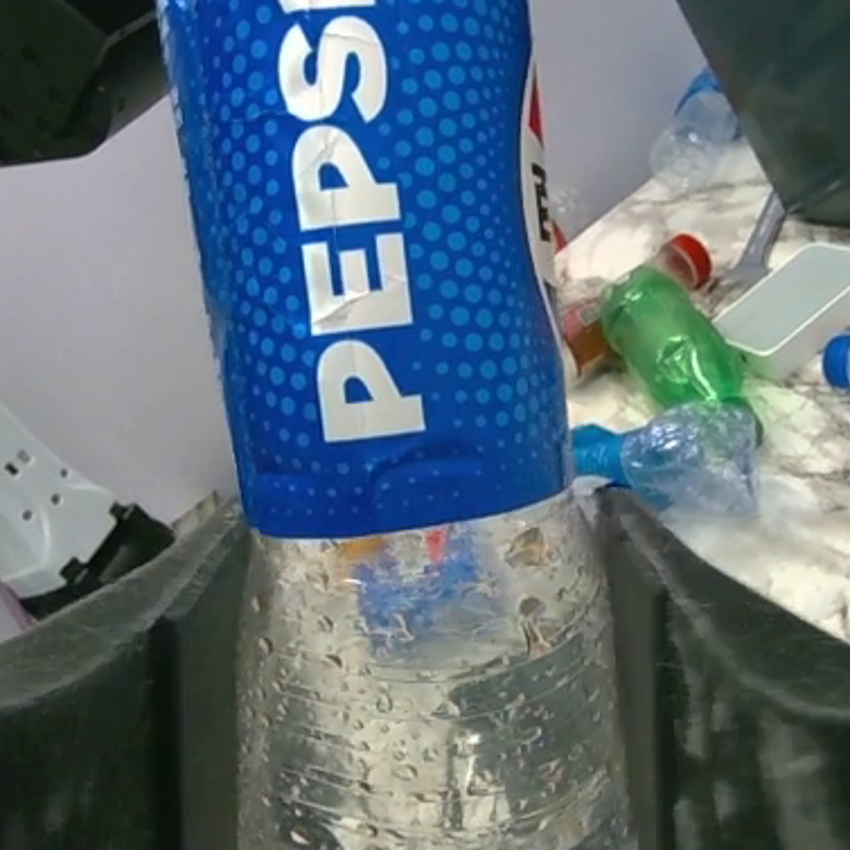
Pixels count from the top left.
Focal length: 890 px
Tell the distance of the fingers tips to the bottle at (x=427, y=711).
about 0.045 metres
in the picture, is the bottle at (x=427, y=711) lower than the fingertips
yes
